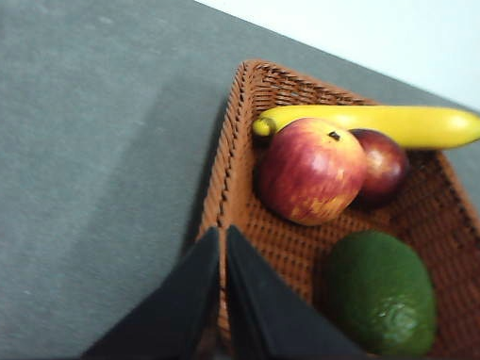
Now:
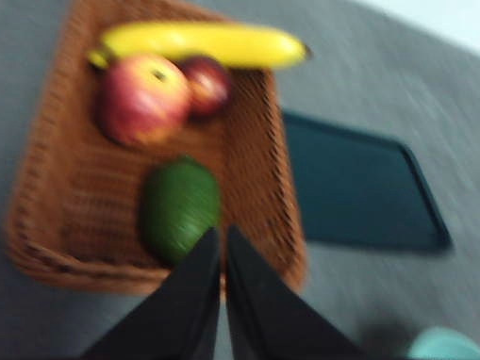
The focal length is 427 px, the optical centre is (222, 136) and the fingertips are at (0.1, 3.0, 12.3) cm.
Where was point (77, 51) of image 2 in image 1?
[241, 119]
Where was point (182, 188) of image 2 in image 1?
[388, 259]
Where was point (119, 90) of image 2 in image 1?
[291, 149]
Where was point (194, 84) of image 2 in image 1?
[367, 154]
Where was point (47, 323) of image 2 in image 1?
out of view
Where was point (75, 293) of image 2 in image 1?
out of view
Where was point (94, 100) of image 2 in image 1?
[254, 172]
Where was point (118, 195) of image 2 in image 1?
[290, 277]
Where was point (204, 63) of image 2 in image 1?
[374, 135]
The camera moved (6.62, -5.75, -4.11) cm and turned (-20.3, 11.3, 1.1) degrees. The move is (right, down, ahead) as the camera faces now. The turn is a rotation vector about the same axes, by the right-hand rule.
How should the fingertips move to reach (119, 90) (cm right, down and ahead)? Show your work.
Match in image 1: (291, 149)
Lens distortion: small
Without the rotation = (291, 149) rotated by (20.3, -11.3, -1.1) degrees = (205, -8)
Parallax in y = -8 - 90 = -98 px
Pixels from centre = -8 - 136 = -144 px
Depth = (focal length * move down - pixels from centre * move ahead) / parallax = (427 * (-5.75) - (-144) * (-4.11)) / (-98) = (-2455.25 - 591.84) / (-98) = -3047.09 / (-98) = 31.1 cm
Right of the camera = (x - centre x) * depth / focal length = (119 - 222) * 31.1 / 427 = -7.5 cm
Down from the camera = (y - centre y) * depth / focal length = (90 - 136) * 31.1 / 427 = -3.4 cm
From the fingertips = (right, down, depth) - fingertips = (-7.5, -3.4, 31.1) - (0.1, 3.0, 12.3) = (-7.6, -6.4, 18.8) cm
Between the fingers? no
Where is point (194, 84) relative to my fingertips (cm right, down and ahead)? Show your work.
Match in image 1: (367, 154)
Lens distortion: small
Without the rotation = (367, 154) rotated by (20.3, -11.3, -1.1) degrees = (281, -2)
Parallax in x = 281 - 194 = 87 px
Pixels from centre = 281 - 222 = 59 px
Depth = (focal length * move right - pixels from centre * move ahead) / parallax = (427 * 6.62 - 59 * (-4.11)) / 87 = (2826.74 - (-242.49)) / 87 = 3069.23 / 87 = 35.3 cm
Right of the camera = (x - centre x) * depth / focal length = (194 - 222) * 35.3 / 427 = -2.3 cm
Down from the camera = (y - centre y) * depth / focal length = (84 - 136) * 35.3 / 427 = -4.3 cm
From the fingertips = (right, down, depth) - fingertips = (-2.3, -4.3, 35.3) - (0.1, 3.0, 12.3) = (-2.4, -7.3, 23.0) cm
Between the fingers? no
